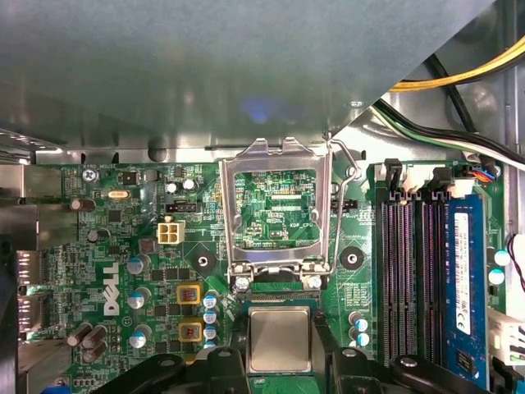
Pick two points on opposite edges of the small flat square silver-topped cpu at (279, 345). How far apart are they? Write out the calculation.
Physical size ≈ 3.1 cm
Endpoints: (279, 308), (279, 372)
Apparent size = 372 - 308 = 64 px
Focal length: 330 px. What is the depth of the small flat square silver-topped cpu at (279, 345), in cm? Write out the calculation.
Distance = focal length × physical size / apparent size = 330 × 3.1 / 64 = 16.0 cm
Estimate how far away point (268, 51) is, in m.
0.062
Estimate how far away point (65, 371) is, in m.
0.161
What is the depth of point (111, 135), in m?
0.137
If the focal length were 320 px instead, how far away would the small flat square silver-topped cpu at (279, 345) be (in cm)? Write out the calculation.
Distance = focal length × physical size / apparent size = 320 × 3.1 / 64 = 15.5 cm
